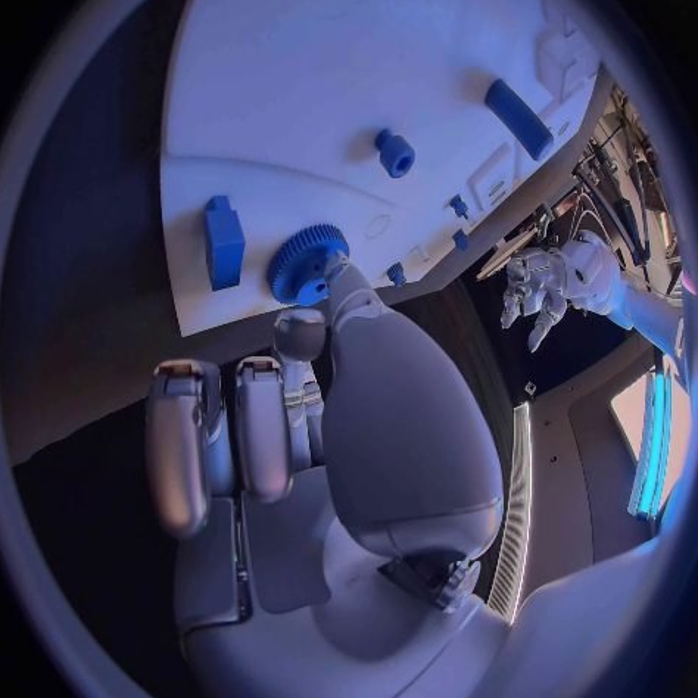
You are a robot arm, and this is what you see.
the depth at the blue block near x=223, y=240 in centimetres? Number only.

5.6

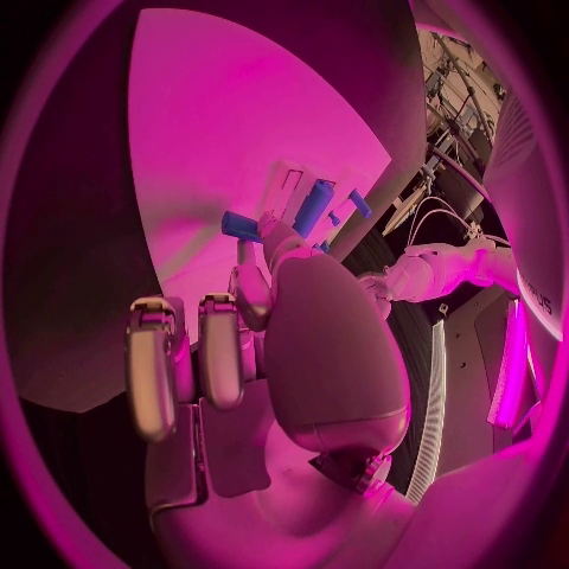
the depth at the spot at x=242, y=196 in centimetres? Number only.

12.9

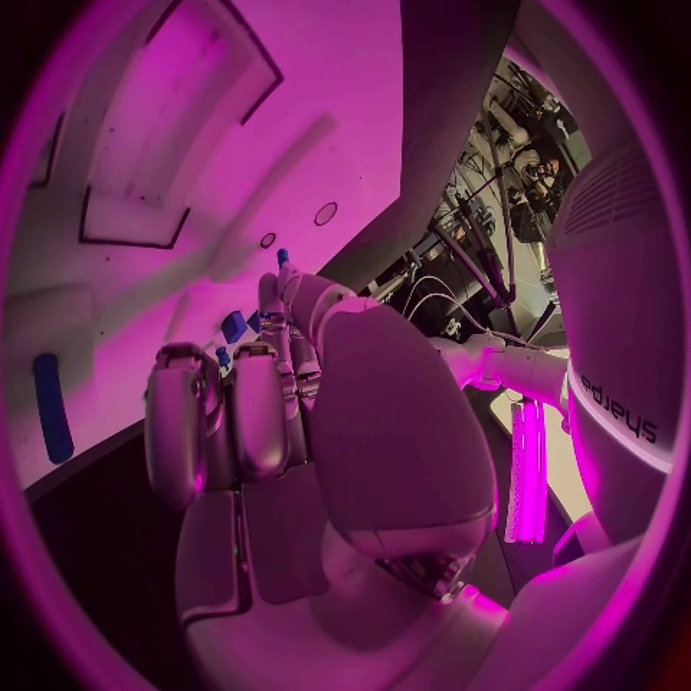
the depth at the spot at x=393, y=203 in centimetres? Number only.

23.2

